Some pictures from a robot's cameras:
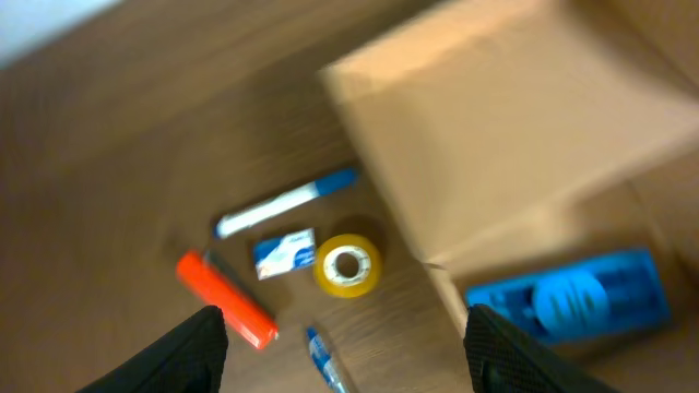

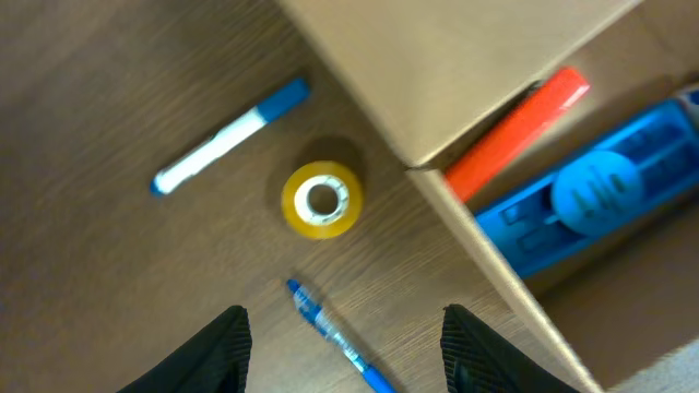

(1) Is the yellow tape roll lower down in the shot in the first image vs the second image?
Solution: Yes
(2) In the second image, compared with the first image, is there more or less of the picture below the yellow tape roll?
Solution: More
